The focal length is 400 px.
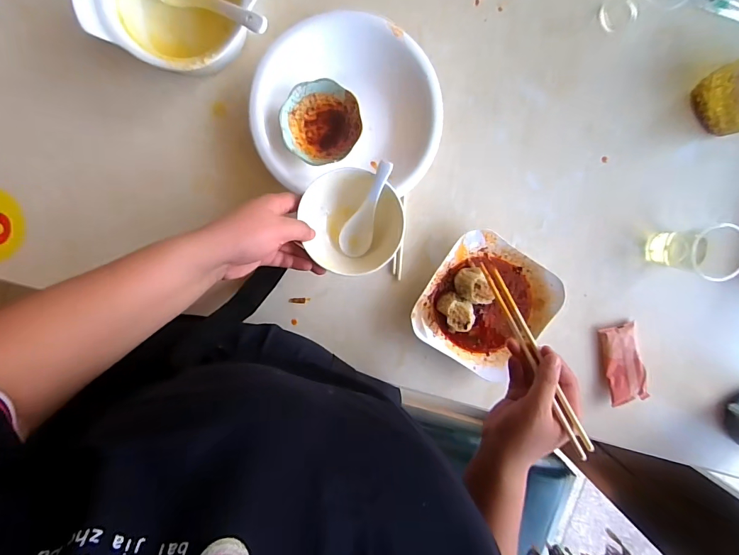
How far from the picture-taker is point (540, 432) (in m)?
0.384

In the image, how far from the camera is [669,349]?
0.604 m

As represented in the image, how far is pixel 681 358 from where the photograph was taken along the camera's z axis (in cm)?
59.9

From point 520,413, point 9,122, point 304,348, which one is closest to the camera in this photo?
point 520,413

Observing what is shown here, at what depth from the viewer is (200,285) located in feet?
1.173

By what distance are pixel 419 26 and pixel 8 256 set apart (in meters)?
0.598

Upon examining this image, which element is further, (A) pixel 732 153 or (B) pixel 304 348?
(A) pixel 732 153

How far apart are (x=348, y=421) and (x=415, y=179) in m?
0.331

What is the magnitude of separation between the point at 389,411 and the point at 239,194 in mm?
357

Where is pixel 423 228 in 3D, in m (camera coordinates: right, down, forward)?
(0.072, -0.065, 0.526)

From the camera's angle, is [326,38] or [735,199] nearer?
[326,38]

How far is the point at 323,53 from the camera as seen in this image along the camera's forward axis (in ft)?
1.547

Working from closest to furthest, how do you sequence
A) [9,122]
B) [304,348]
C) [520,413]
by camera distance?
[520,413] → [304,348] → [9,122]

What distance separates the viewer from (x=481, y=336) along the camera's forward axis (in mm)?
544

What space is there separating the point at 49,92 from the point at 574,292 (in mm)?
732

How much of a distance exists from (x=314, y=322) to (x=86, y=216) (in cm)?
31.5

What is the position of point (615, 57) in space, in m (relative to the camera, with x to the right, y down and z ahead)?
(0.311, -0.279, 0.506)

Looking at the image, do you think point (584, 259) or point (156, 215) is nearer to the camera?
point (156, 215)

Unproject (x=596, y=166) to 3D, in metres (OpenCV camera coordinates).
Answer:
(0.306, -0.149, 0.537)

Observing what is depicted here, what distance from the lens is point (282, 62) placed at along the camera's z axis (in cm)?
46.6

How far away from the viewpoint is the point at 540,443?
0.387 metres

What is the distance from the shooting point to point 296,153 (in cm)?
46.5

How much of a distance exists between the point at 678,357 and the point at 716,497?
0.733 feet
